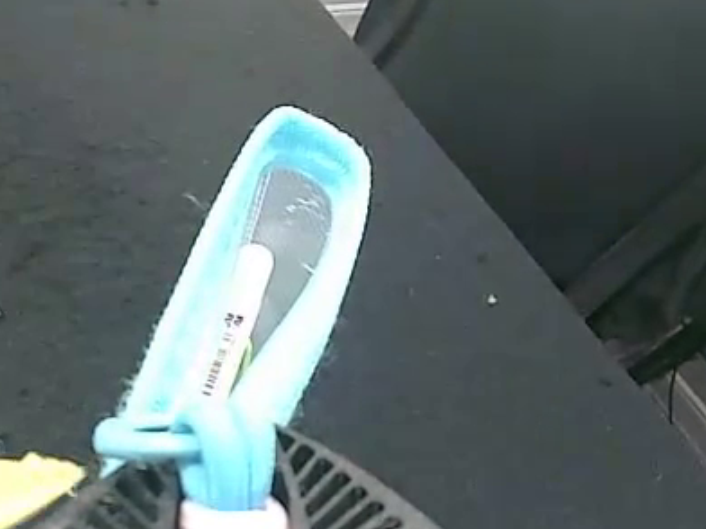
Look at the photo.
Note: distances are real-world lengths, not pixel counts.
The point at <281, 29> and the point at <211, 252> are 44 centimeters apart.
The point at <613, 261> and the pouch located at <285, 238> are 71 centimeters apart.
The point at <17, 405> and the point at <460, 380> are 23 centimeters apart.
